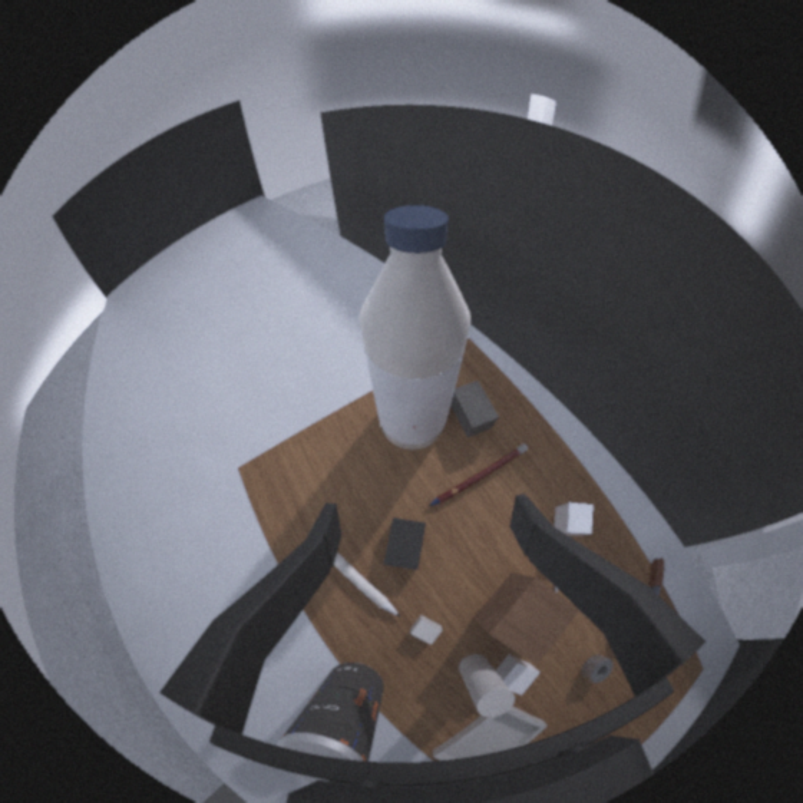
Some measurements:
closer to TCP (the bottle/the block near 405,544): bottle
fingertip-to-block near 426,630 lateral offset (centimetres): 1.0 to the right
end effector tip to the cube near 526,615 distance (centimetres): 14.6
